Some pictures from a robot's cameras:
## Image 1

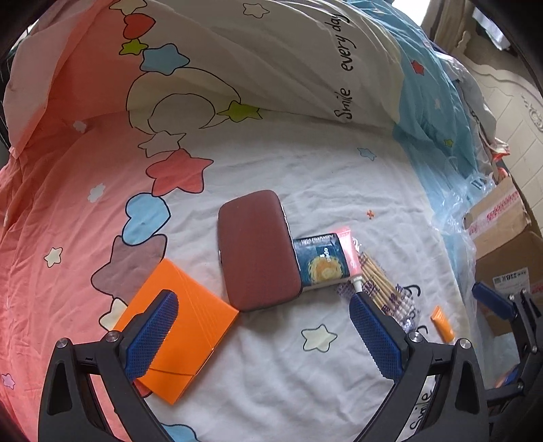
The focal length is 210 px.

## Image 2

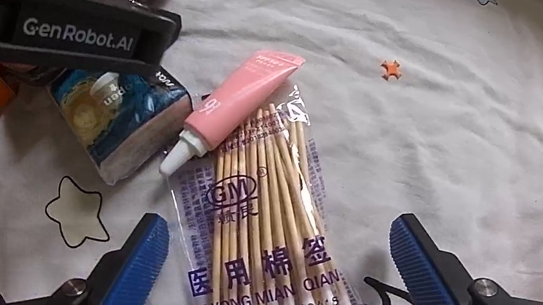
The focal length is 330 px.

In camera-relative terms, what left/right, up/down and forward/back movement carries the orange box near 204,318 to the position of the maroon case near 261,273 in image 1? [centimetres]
4.3 centimeters right, 3.2 centimeters up and 1.9 centimeters forward
